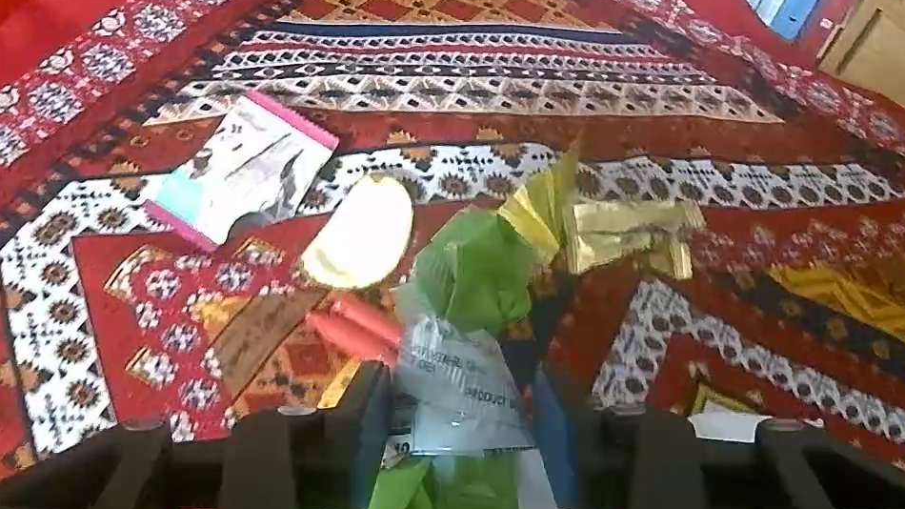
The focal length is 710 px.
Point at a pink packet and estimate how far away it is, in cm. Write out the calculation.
Pixel: (244, 173)
Edge pixels: (182, 235), (303, 119)
Size in the image = √((303 − 182)² + (235 − 119)²) = 168 px
Physical size ≈ 8.0 cm
Depth = focal length × physical size ÷ size in the image = 710 × 8.0 ÷ 168 = 33.8 cm
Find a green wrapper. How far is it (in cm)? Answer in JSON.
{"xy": [472, 274], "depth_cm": 16.0}
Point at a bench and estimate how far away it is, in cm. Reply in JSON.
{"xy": [899, 216], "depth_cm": 43.0}
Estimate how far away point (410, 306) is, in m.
0.164
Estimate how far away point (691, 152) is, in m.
0.417
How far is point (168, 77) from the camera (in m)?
0.365
